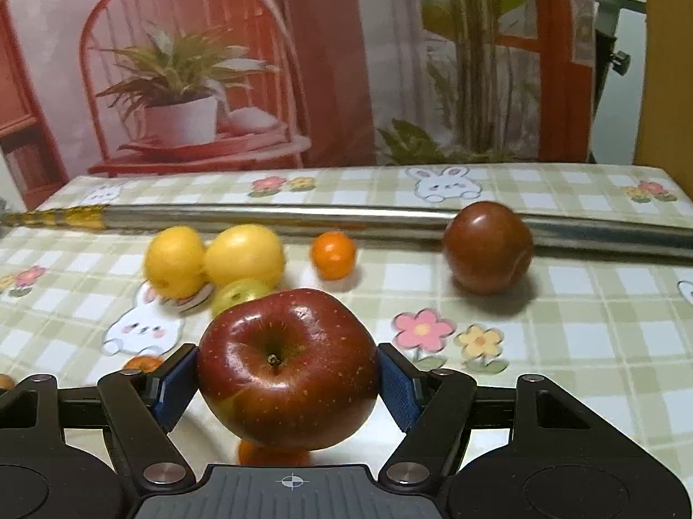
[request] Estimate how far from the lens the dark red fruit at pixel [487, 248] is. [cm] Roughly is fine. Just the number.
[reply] 25
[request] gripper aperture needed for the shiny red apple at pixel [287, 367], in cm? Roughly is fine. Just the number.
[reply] 5
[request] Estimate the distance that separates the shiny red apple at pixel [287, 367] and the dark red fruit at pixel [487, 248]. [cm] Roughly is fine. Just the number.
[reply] 19
